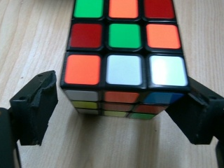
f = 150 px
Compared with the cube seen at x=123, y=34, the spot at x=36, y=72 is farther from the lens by 5.6 cm.
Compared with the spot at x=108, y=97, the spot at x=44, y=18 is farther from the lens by 8.1 cm.
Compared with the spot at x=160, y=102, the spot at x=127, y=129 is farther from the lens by 3.9 cm.
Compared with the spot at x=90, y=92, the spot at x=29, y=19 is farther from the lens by 8.5 cm.
